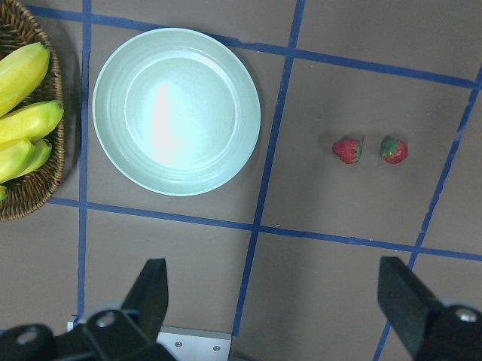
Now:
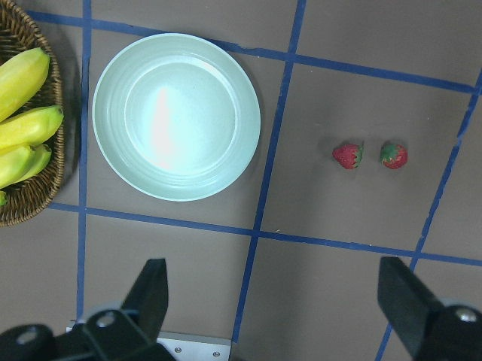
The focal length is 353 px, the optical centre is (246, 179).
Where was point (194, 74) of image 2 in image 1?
[194, 69]
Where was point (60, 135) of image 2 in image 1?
[60, 130]
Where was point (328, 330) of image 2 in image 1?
[328, 325]
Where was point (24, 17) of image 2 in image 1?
[24, 12]
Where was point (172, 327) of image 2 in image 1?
[173, 321]
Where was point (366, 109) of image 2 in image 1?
[366, 104]
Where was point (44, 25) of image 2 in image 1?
[43, 20]
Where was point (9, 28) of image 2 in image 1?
[9, 23]
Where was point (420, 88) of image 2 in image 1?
[420, 83]
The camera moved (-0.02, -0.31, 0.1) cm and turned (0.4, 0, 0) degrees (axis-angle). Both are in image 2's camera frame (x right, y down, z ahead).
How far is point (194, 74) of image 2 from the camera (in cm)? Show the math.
In image 1: (194, 69)
Lens distortion: small
Without the rotation = (194, 69) rotated by (-0.4, 0, 0) degrees = (194, 72)
Disparity in y = 72 − 74 = -2 px, too small to triangulate
Estimated depth ≈ 41.4 cm
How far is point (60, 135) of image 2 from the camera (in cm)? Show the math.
In image 1: (60, 130)
Lens distortion: small
Without the rotation = (60, 130) rotated by (-0.4, 0, 0) degrees = (60, 133)
Disparity in y = 133 − 135 = -2 px, too small to triangulate
Estimated depth ≈ 40.2 cm
